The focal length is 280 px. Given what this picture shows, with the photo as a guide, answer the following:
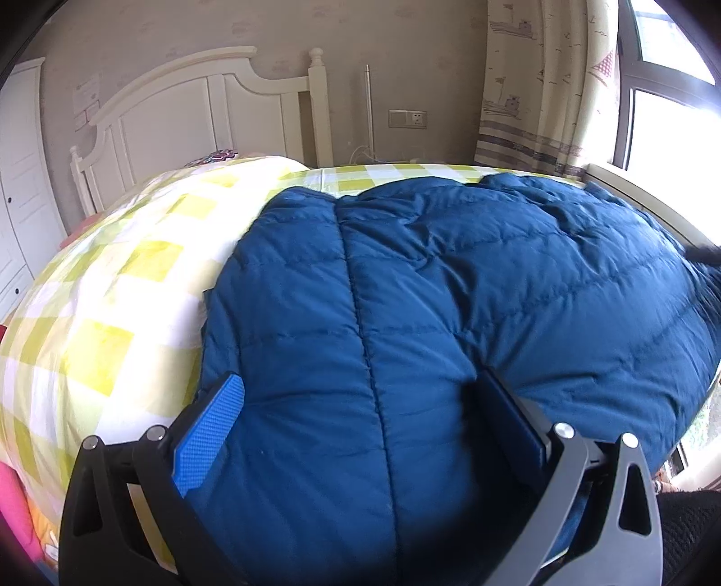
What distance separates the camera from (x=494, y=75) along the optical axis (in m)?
0.713

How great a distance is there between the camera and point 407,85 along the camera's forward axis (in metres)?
0.957

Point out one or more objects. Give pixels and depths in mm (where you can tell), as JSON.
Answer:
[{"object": "pillow", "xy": [211, 157], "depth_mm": 862}, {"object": "window", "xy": [666, 112]}, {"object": "curtain", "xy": [540, 90], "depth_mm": 585}, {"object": "large blue quilted jacket", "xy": [450, 293], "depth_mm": 134}, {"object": "yellow-and-white checked cover", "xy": [112, 315]}, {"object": "white headboard", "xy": [189, 117], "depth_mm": 898}]

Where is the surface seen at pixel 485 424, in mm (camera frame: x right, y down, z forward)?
(51, 51, 94)

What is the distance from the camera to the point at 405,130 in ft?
3.585

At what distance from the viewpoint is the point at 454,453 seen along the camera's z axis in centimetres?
8.7

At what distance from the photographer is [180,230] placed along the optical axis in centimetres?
25.5

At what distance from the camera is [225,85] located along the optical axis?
840 millimetres

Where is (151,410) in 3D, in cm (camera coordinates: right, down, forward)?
(-13.0, 7.2, 12.9)

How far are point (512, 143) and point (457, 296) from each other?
1.051 meters

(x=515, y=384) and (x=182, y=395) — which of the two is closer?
(x=515, y=384)

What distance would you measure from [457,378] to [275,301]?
3.58 inches

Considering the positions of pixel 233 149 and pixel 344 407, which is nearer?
pixel 344 407

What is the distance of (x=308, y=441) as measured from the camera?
9.3 centimetres

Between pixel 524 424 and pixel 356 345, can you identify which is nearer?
pixel 524 424

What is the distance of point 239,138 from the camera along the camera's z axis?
1.006 m

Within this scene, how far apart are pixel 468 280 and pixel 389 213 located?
0.260 ft

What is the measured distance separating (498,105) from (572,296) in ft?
3.452
